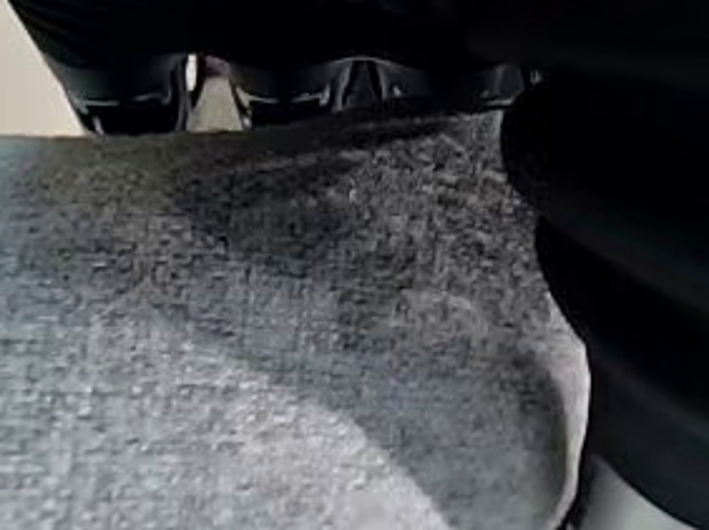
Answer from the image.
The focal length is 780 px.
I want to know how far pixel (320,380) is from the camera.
Close to 7.9 cm.
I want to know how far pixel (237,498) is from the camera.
Close to 7.8 cm.
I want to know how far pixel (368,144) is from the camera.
Close to 9.0 cm.
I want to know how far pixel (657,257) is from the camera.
Close to 6.1 cm.
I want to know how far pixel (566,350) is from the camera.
Close to 8.6 cm.
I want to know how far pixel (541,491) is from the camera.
Close to 8.6 cm.
